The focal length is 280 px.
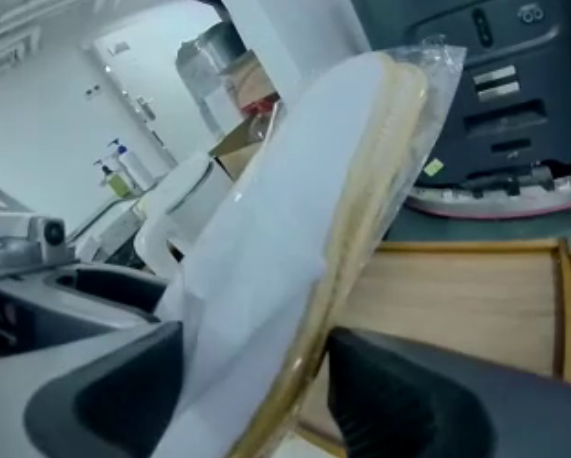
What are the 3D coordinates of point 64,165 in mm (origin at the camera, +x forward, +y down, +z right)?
(2295, -607, -2264)

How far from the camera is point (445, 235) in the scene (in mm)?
800

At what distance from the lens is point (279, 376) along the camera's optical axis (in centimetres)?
9.2

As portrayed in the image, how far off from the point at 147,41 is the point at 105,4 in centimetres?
70.9

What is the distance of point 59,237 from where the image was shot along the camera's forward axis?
0.171 metres

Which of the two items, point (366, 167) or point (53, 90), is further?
point (53, 90)

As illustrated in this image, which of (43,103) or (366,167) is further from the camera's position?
(43,103)

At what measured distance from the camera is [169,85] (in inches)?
118.19

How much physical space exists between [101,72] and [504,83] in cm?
354.3

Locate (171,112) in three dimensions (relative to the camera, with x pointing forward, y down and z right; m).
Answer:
(3.057, -1.429, -1.410)

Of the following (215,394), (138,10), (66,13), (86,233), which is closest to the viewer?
(215,394)

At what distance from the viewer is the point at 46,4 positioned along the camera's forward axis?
146.4 centimetres

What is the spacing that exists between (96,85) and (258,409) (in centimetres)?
353.8

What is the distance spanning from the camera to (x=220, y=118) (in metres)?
1.422

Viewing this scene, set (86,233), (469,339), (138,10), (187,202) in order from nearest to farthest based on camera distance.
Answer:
(469,339)
(187,202)
(86,233)
(138,10)

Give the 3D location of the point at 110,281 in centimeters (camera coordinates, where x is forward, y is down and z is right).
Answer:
(17.7, 4.0, -12.4)

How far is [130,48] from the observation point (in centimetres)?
262.4

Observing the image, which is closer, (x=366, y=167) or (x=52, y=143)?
(x=366, y=167)

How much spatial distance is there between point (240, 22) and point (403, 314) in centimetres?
71.1

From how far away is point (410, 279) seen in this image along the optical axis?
373 millimetres

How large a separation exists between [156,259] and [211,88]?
1.769 meters

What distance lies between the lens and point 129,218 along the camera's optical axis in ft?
2.145

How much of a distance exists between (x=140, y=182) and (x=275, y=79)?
0.558m
